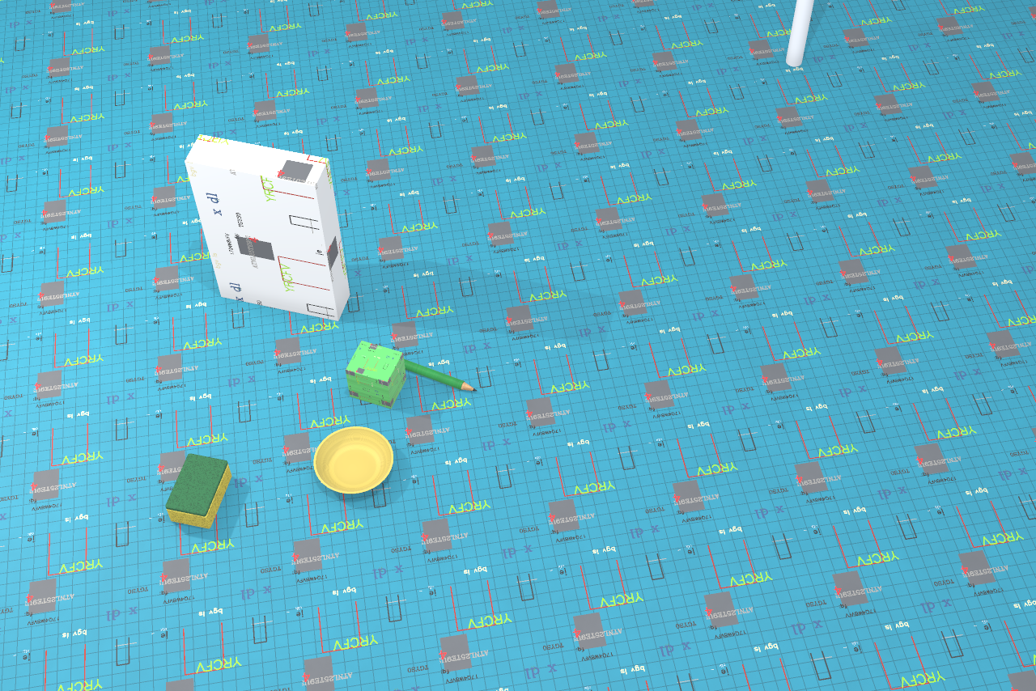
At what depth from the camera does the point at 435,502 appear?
6.418 feet

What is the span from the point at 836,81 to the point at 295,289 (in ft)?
3.338

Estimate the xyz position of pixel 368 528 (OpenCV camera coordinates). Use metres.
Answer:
(-0.202, 0.248, 1.931)

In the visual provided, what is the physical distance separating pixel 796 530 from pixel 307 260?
30.84 inches

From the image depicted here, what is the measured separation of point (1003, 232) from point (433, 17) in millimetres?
1058

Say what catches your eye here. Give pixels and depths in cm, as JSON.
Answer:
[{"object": "marker", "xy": [437, 375], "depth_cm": 207.0}]

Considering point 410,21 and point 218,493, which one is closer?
point 218,493

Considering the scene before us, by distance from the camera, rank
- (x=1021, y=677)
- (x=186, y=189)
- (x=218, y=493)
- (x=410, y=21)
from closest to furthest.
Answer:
1. (x=1021, y=677)
2. (x=218, y=493)
3. (x=186, y=189)
4. (x=410, y=21)

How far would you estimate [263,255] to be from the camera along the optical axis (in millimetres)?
2069

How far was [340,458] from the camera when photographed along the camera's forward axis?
6.548 feet

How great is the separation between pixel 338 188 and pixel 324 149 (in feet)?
0.308

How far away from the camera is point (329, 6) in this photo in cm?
259.4

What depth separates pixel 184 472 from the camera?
1942 mm

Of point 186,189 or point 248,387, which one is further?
point 186,189

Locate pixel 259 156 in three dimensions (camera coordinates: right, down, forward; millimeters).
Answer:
(-354, -258, 1951)

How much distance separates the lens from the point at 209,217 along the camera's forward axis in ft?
6.665

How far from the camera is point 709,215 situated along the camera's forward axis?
89.59 inches

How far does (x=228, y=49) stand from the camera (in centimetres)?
252.5
